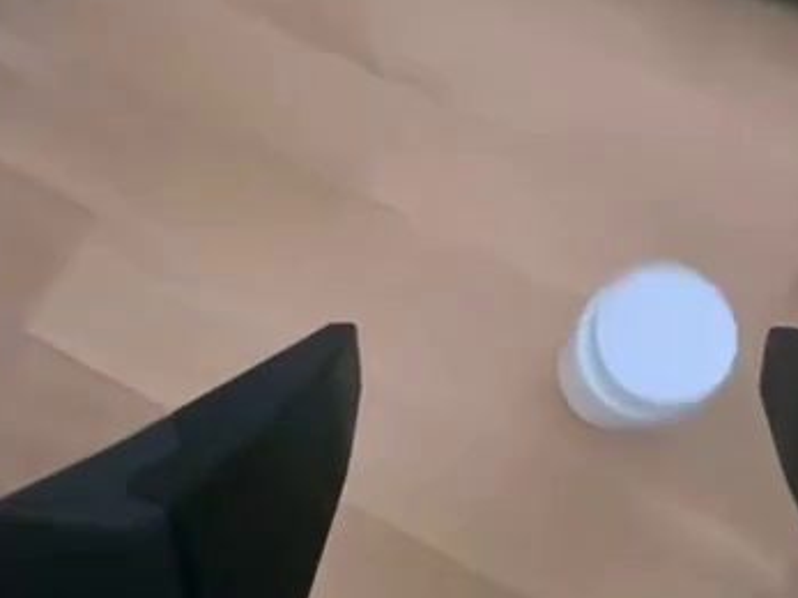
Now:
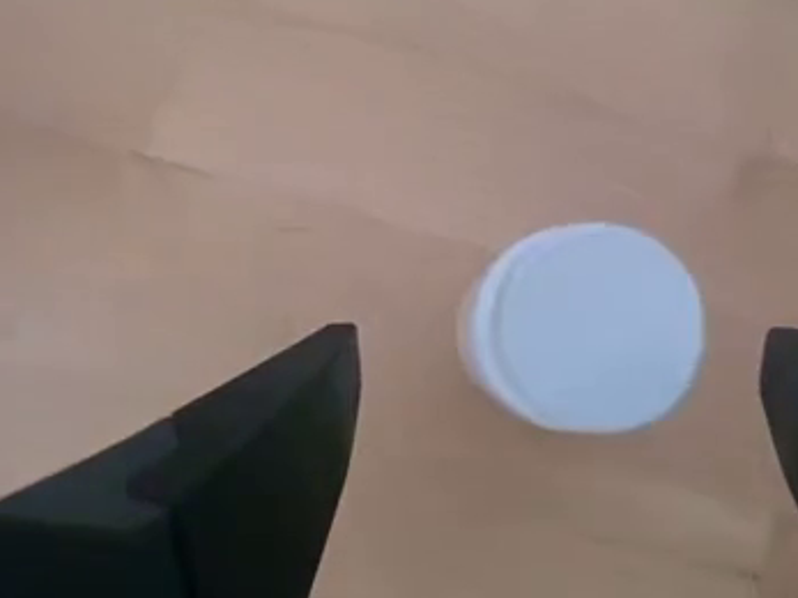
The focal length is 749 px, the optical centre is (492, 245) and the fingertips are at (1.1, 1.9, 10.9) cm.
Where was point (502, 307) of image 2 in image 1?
[597, 324]
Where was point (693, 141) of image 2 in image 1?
[767, 252]
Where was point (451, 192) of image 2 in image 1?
[573, 259]
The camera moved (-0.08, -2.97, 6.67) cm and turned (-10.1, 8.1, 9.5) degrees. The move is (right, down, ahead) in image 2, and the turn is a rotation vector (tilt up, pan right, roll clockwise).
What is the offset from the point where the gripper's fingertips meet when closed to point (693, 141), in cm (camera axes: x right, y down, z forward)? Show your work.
Match in image 1: (767, 252)
Lens distortion: small
With the camera's turn undone = (767, 252) rotated by (10.1, -8.1, -9.5) degrees = (643, 85)
Parallax in y = 85 − 141 = -56 px
Pixels from centre = 85 − 245 = -160 px
Depth = (focal length × move down − pixels from centre × move ahead) ÷ parallax = (749 × (-2.97) − (-160) × 6.67) ÷ (-56) = (-2224.53 − (-1067.2)) ÷ (-56) = -1157.33 ÷ (-56) = 20.7 cm
Right of the camera = (x − centre x) × depth ÷ focal length = (693 − 492) × 20.7 ÷ 749 = 5.6 cm
Down from the camera = (y − centre y) × depth ÷ focal length = (141 − 245) × 20.7 ÷ 749 = -2.9 cm
From the fingertips = (right, down, depth) − fingertips = (5.6, -2.9, 20.7) − (1.1, 1.9, 10.9) = (4.5, -4.8, 9.8) cm
Between the fingers? no
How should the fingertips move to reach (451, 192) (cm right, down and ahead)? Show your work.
Match in image 1: (573, 259)
Lens distortion: small
With the camera's turn undone = (573, 259) rotated by (10.1, -8.1, -9.5) degrees = (458, 122)
Parallax in y = 122 − 192 = -70 px
Pixels from centre = 122 − 245 = -123 px
Depth = (focal length × move down − pixels from centre × move ahead) ÷ parallax = (749 × (-2.97) − (-123) × 6.67) ÷ (-70) = (-2224.53 − (-820.41)) ÷ (-70) = -1404.12 ÷ (-70) = 20.1 cm
Right of the camera = (x − centre x) × depth ÷ focal length = (451 − 492) × 20.1 ÷ 749 = -1.1 cm
Down from the camera = (y − centre y) × depth ÷ focal length = (192 − 245) × 20.1 ÷ 749 = -1.4 cm
From the fingertips = (right, down, depth) − fingertips = (-1.1, -1.4, 20.1) − (1.1, 1.9, 10.9) = (-2.2, -3.3, 9.2) cm
Between the fingers? no
